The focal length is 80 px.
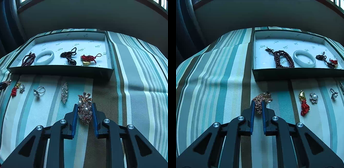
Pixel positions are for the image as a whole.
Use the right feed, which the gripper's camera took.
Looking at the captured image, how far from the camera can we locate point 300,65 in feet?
0.582

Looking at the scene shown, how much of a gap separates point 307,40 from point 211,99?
0.399 metres

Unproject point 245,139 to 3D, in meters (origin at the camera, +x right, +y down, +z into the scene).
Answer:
(-0.023, 0.088, 0.102)

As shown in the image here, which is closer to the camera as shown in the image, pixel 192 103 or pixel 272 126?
pixel 272 126

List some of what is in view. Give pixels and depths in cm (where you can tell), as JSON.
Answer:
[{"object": "pearl flower", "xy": [314, 97], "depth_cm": 12.6}, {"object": "striped cloth", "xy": [213, 84], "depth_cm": 16.2}, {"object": "tangled gold chain", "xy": [262, 99]}, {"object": "dark curtain", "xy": [180, 25]}, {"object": "white bangle", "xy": [304, 59]}, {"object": "dark green box", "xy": [297, 74], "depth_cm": 14.3}]

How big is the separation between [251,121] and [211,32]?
857 millimetres

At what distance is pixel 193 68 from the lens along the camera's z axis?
0.213 m

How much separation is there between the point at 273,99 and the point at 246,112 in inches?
2.46

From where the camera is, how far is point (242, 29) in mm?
407

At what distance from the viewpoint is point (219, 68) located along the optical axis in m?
0.193

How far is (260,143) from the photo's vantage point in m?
0.098

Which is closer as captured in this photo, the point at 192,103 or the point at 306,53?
the point at 192,103

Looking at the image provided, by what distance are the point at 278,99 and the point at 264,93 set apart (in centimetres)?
2.7

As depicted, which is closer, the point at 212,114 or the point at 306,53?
the point at 212,114

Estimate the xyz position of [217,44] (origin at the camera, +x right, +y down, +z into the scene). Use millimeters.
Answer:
(-219, -205, 334)

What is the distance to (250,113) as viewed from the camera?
0.287ft

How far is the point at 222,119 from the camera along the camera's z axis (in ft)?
0.395

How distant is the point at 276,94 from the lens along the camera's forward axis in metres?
0.144
